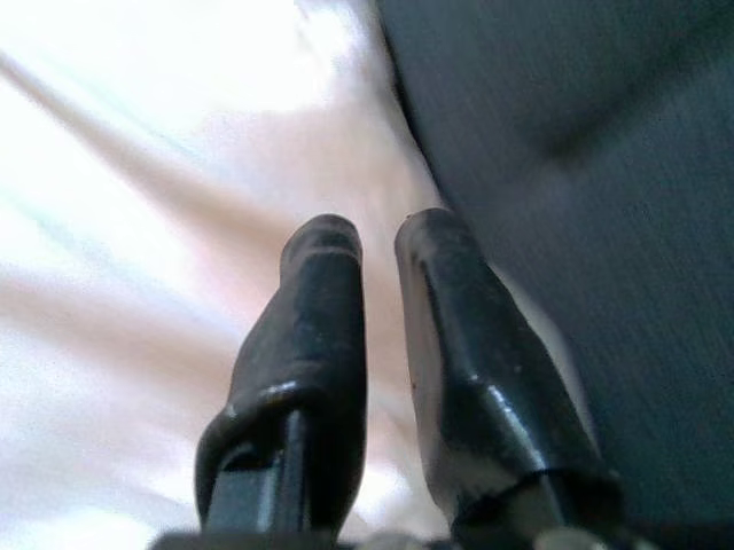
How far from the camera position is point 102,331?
0.523 ft

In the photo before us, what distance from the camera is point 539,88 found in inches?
8.25

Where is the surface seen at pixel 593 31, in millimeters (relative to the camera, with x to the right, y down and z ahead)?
(92, -96, 182)

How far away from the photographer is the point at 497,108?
236mm

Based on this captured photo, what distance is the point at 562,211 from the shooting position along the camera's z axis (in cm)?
21.2

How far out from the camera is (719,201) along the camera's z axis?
0.153 m

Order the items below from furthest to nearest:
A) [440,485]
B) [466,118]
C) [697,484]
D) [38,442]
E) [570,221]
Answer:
[466,118]
[570,221]
[697,484]
[38,442]
[440,485]

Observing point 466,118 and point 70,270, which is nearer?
point 70,270

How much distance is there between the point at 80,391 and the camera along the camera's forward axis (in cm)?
15.1

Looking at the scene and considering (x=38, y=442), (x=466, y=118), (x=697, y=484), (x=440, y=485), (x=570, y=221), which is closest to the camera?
(x=440, y=485)

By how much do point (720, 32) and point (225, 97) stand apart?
0.195 metres

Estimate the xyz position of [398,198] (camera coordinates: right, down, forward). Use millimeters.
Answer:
(20, -41, 261)

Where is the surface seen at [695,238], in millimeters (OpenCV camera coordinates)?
(118, -11, 161)

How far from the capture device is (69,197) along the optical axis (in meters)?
0.172

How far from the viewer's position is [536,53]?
0.207 m

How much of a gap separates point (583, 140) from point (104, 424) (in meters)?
0.214

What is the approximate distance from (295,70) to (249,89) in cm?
3.2

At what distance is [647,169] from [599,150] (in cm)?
2.3

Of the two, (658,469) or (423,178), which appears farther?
(423,178)

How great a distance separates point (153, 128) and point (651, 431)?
24.3cm

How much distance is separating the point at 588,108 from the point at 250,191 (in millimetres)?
149

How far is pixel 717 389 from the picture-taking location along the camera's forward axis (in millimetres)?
162

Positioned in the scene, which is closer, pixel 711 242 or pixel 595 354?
pixel 711 242
